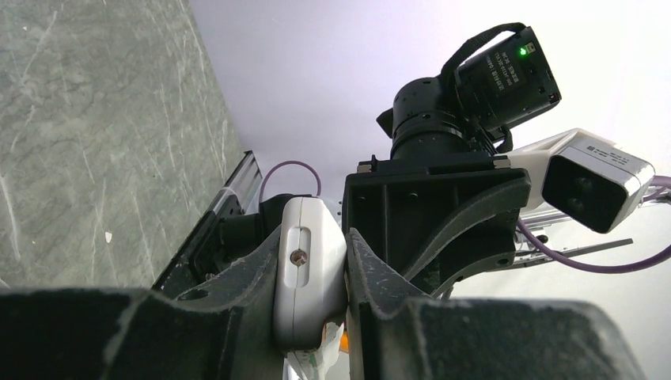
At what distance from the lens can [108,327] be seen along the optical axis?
0.104 feet

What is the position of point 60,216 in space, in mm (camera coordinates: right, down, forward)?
(-218, 19, 268)

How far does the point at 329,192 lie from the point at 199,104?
360 millimetres

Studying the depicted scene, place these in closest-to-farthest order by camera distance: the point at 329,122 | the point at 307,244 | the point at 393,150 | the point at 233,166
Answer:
the point at 307,244 < the point at 393,150 < the point at 233,166 < the point at 329,122

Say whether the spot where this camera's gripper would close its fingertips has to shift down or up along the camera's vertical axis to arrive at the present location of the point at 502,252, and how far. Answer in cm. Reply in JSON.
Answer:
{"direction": "down", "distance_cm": 2.2}

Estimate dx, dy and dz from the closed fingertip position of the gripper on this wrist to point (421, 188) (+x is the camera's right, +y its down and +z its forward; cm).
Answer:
(5.6, -1.9, 4.8)

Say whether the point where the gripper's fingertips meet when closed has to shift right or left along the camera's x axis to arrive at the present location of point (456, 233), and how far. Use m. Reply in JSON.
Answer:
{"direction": "right", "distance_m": 0.074}

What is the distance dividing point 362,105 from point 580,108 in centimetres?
49.8

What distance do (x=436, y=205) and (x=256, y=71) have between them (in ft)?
1.944

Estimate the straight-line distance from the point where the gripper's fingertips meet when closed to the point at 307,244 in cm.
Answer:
4.9

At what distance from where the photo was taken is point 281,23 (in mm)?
652

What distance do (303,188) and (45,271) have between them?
585 millimetres

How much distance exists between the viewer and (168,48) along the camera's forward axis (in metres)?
0.496

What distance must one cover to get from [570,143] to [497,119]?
0.181ft

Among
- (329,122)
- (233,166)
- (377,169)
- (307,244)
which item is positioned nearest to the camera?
(307,244)

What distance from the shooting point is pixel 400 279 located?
0.315 feet

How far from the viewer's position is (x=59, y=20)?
30.8 cm

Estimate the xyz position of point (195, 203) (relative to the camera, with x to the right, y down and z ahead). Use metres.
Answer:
(-0.197, 0.015, 0.480)

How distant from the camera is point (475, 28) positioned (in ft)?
2.181

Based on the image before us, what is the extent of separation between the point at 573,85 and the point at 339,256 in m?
0.876

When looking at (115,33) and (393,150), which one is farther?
(115,33)

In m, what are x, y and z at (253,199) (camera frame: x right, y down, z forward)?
(-0.171, 0.016, 0.721)

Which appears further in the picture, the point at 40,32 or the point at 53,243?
the point at 40,32

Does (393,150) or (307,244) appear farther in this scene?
(393,150)

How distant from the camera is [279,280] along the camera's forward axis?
0.094 meters

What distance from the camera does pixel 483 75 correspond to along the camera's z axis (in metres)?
0.237

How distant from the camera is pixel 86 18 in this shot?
344 millimetres
